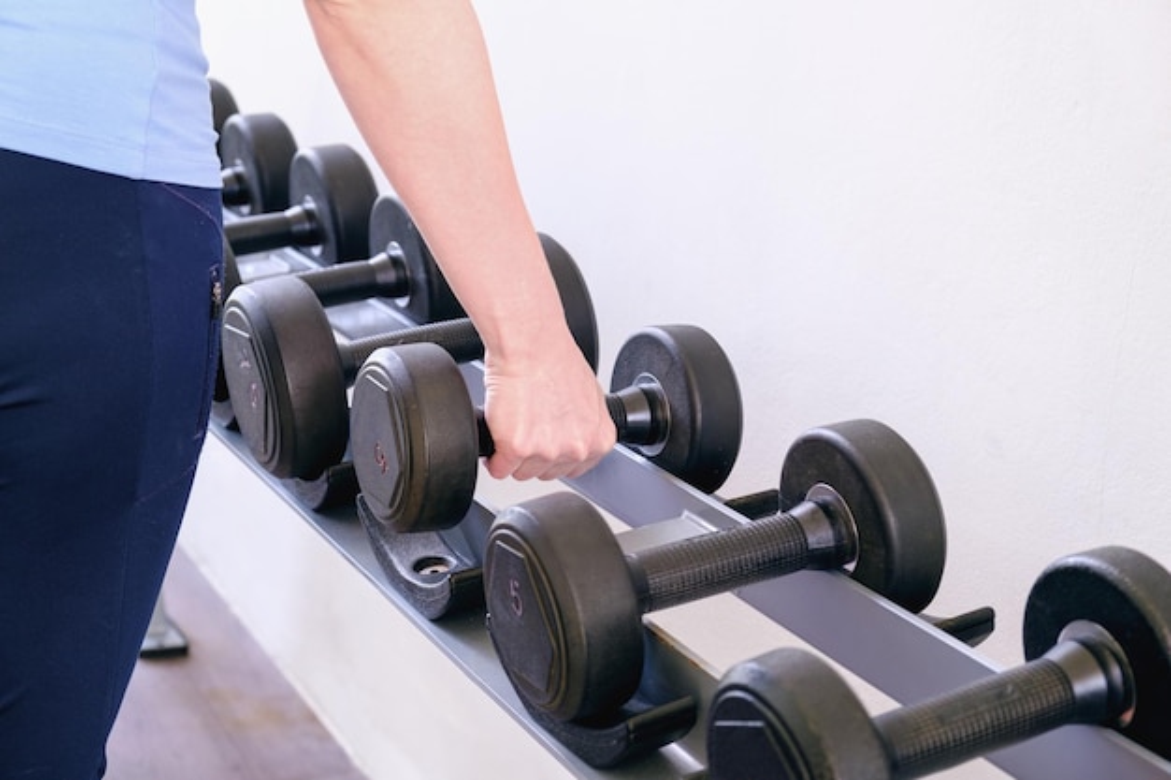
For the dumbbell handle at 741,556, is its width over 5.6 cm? No.
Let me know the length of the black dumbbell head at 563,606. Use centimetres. 10.5 cm.
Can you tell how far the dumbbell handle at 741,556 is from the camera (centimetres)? 119.9 cm.
